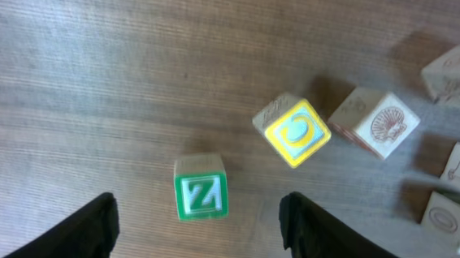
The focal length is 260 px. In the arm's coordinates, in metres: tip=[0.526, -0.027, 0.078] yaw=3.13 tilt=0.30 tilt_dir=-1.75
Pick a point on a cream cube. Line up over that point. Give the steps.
Cream cube: at (442, 74)
Spot straight below the gripper: (196, 142)
Offset right in the picture ≈ 0.152 m
Offset up in the picture ≈ 0.048 m
Picture right, in the arm's axes = (cos(yaw), sin(yaw)) = (cos(3.13), sin(3.13)) = (-1.000, 0.012)
Picture up, in the arm's axes = (-sin(yaw), cos(yaw)) = (-0.012, -1.000)
Move = offset right × picture right + offset up × picture up = 0.152 × (-1.000, 0.012) + 0.048 × (-0.012, -1.000) = (-0.153, -0.046) m
Goal = tip + move = (0.526, -0.027) + (-0.153, -0.046) = (0.373, -0.073) m
Length of the move = √((-0.153)² + (-0.046)²) = 0.160 m
Already lined up (within 0.02 m)? 0.160 ≥ 0.02, so no
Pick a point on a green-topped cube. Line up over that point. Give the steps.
Green-topped cube: at (200, 176)
Spot straight below the gripper: (196, 142)
Offset right in the picture ≈ 0.001 m
Offset up in the picture ≈ -0.011 m
Picture right, in the arm's axes = (cos(yaw), sin(yaw)) = (cos(3.13), sin(3.13)) = (-1.000, 0.012)
Picture up, in the arm's axes = (-sin(yaw), cos(yaw)) = (-0.012, -1.000)
Move = offset right × picture right + offset up × picture up = 0.001 × (-1.000, 0.012) + (-0.011) × (-0.012, -1.000) = (-0.001, 0.011) m
Goal = tip + move = (0.526, -0.027) + (-0.001, 0.011) = (0.525, -0.016) m
Length of the move = √((-0.001)² + 0.011²) = 0.011 m
Already lined up (within 0.02 m)? 0.011 < 0.02, so yes
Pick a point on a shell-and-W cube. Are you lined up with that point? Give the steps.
Shell-and-W cube: at (374, 119)
Spot straight below the gripper: (196, 142)
Offset right in the picture ≈ 0.102 m
Offset up in the picture ≈ 0.022 m
Picture right, in the arm's axes = (cos(yaw), sin(yaw)) = (cos(3.13), sin(3.13)) = (-1.000, 0.012)
Picture up, in the arm's axes = (-sin(yaw), cos(yaw)) = (-0.012, -1.000)
Move = offset right × picture right + offset up × picture up = 0.102 × (-1.000, 0.012) + 0.022 × (-0.012, -1.000) = (-0.102, -0.021) m
Goal = tip + move = (0.526, -0.027) + (-0.102, -0.021) = (0.424, -0.048) m
Length of the move = √((-0.102)² + (-0.021)²) = 0.104 m
Lined up (within 0.02 m)? 0.104 ≥ 0.02, so no
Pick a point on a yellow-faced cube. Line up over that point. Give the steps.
Yellow-faced cube: at (292, 127)
Spot straight below the gripper: (196, 142)
Offset right in the picture ≈ 0.053 m
Offset up in the picture ≈ 0.018 m
Picture right, in the arm's axes = (cos(yaw), sin(yaw)) = (cos(3.13), sin(3.13)) = (-1.000, 0.012)
Picture up, in the arm's axes = (-sin(yaw), cos(yaw)) = (-0.012, -1.000)
Move = offset right × picture right + offset up × picture up = 0.053 × (-1.000, 0.012) + 0.018 × (-0.012, -1.000) = (-0.053, -0.017) m
Goal = tip + move = (0.526, -0.027) + (-0.053, -0.017) = (0.473, -0.044) m
Length of the move = √((-0.053)² + (-0.017)²) = 0.056 m
Already lined up (within 0.02 m)? 0.056 ≥ 0.02, so no
